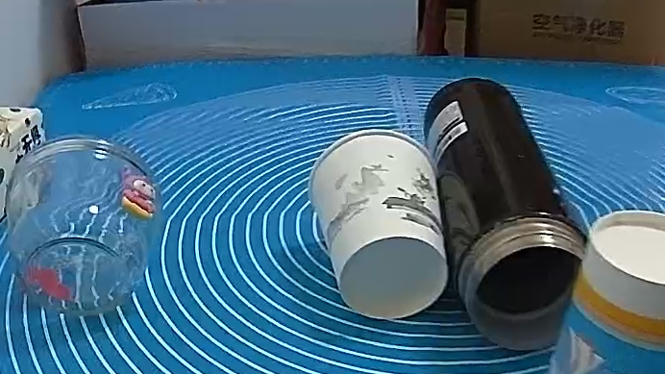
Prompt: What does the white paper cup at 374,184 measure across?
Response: 5.6 centimetres

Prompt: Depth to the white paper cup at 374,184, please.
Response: 33.2 centimetres

